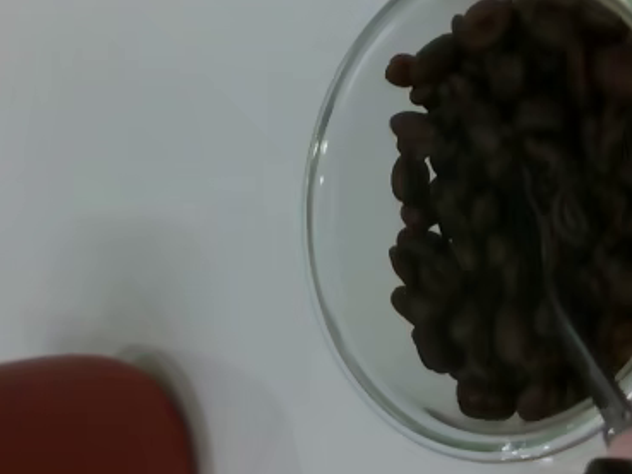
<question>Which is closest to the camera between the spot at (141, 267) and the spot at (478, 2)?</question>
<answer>Going with the spot at (478, 2).</answer>
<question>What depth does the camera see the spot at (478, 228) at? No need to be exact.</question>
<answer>Approximately 19 centimeters.</answer>
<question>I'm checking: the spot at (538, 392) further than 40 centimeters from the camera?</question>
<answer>no</answer>
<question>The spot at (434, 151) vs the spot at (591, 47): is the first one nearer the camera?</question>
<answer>no</answer>
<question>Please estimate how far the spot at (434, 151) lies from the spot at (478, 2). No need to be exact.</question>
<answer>Looks like 3 centimeters.</answer>
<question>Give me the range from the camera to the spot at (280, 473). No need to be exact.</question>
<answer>About 33 centimeters from the camera.</answer>
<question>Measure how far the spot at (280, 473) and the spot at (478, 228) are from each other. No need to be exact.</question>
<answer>Roughly 17 centimeters in a straight line.</answer>
